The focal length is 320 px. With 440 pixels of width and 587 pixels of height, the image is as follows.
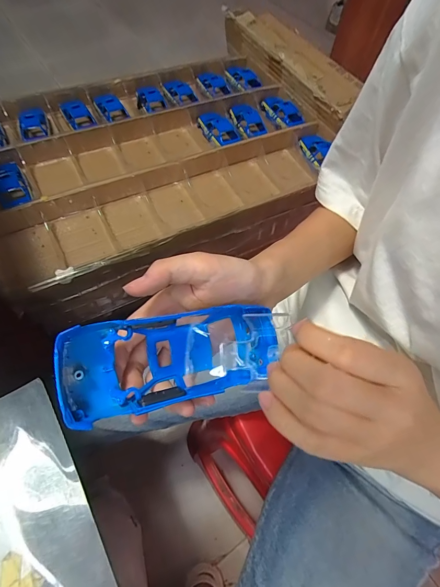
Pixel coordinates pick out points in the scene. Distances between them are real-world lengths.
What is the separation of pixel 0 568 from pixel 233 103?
31.66 inches

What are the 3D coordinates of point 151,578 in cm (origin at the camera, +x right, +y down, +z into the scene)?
(-14.8, 61.6, 69.5)

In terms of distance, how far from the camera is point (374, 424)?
14.8 centimetres

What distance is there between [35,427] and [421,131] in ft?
1.097

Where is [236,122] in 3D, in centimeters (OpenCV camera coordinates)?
(3.6, -37.7, 70.6)

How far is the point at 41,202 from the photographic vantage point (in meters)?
0.501

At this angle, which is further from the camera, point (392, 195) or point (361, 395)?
point (392, 195)

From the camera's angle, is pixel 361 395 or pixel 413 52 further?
pixel 413 52

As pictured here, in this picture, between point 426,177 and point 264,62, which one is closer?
point 426,177

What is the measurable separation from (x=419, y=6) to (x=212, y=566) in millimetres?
981

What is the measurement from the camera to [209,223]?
50.7cm

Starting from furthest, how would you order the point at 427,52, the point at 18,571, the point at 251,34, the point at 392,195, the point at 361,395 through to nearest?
the point at 251,34 → the point at 392,195 → the point at 427,52 → the point at 18,571 → the point at 361,395

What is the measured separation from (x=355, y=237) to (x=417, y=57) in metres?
0.167

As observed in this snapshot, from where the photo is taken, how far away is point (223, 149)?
60.2cm

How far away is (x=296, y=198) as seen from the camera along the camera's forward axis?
57.4 centimetres

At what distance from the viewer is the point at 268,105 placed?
2.411 feet

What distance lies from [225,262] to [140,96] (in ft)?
2.222

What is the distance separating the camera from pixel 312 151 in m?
0.657

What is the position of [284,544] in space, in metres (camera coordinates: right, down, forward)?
(0.073, 0.285, 0.364)

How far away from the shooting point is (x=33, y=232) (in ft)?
1.713

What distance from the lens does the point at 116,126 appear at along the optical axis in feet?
2.023

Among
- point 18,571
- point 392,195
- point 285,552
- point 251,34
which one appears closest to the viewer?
point 18,571

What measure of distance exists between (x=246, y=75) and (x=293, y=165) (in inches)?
11.65
